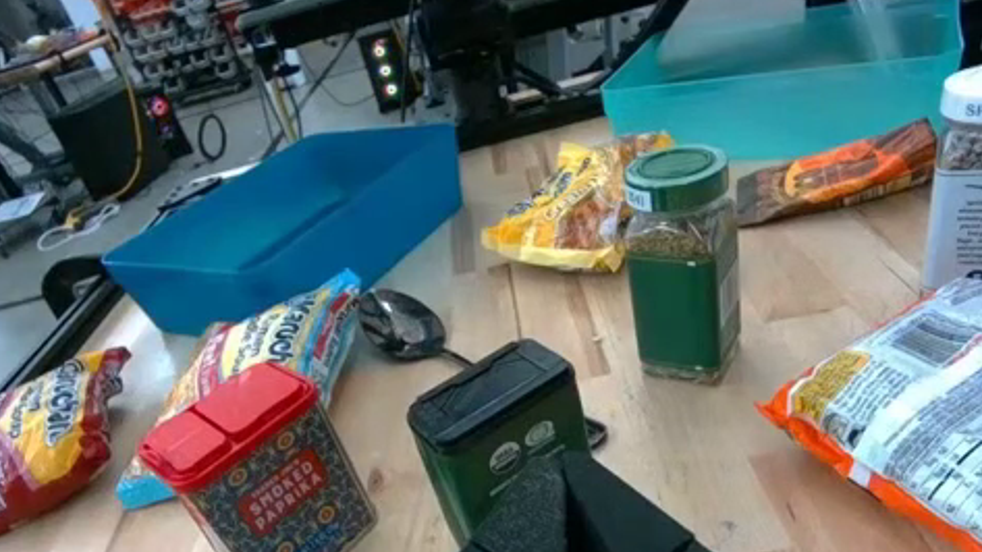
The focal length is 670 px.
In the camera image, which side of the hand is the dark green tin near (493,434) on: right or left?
Left.
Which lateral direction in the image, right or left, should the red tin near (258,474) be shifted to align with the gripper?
Right.
